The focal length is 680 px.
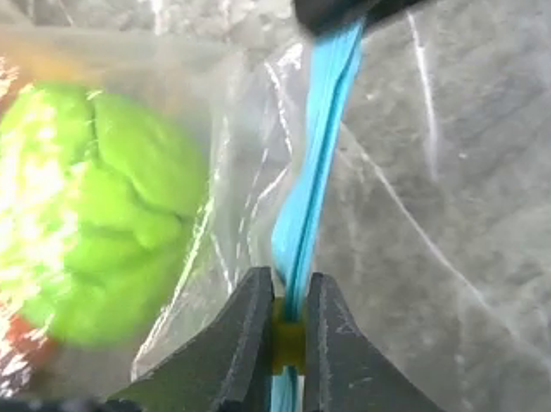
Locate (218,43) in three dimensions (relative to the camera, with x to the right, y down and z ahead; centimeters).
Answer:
(-2.3, -6.7, 28.3)

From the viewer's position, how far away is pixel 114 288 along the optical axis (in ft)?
0.55

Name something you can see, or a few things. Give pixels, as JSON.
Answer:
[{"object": "teal-blue zip strip", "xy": [325, 128]}]

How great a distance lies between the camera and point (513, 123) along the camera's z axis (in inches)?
10.56

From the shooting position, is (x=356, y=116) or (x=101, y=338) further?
(x=356, y=116)

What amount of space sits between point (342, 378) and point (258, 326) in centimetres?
2.5

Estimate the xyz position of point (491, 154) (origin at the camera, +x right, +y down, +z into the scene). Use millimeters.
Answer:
(87, -21, 267)

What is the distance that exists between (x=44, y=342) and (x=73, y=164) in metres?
0.04

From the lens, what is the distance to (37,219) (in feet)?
0.52

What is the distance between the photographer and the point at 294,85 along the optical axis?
10.62 inches

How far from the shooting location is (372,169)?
26.9cm

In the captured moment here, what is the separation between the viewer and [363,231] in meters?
0.27

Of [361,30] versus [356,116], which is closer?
[361,30]

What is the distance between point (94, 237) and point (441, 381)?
0.494ft

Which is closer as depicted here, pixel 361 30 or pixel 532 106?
pixel 361 30

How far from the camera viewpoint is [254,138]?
0.27m

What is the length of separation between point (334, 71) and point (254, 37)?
0.15 metres

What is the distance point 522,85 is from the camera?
271 mm
